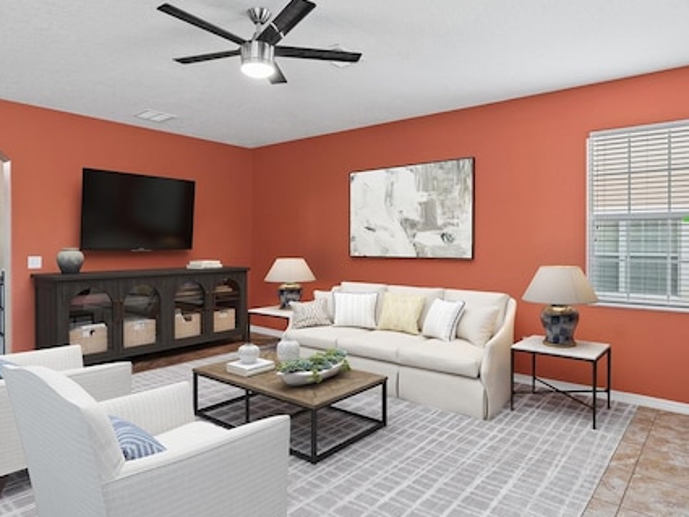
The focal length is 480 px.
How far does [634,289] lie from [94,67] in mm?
4684

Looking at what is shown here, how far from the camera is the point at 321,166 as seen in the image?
6109mm

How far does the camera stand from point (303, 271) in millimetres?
5687

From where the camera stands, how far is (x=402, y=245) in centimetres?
537

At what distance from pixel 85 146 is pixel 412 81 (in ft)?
11.5

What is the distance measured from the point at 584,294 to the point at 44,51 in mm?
4308

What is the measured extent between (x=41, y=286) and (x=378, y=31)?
12.8ft

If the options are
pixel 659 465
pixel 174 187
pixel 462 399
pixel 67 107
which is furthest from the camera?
pixel 174 187

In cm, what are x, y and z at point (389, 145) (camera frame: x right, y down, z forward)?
(50, -129, 548)

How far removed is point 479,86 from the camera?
14.0 feet

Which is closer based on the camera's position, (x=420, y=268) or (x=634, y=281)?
(x=634, y=281)

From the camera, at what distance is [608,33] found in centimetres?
320

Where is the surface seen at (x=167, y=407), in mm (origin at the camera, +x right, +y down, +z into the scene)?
(-883, 743, 2361)

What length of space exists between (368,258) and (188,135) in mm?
2765

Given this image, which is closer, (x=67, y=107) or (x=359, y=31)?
(x=359, y=31)

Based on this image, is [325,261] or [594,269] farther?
[325,261]

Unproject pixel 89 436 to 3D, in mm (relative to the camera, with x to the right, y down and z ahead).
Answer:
(-756, 529, 1392)

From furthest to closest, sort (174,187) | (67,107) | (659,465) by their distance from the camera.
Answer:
(174,187)
(67,107)
(659,465)

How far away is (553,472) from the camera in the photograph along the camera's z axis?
9.44 feet

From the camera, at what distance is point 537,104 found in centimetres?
448

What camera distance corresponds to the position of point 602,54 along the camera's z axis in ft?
11.6

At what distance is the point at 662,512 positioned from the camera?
250cm

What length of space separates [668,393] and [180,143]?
18.4ft
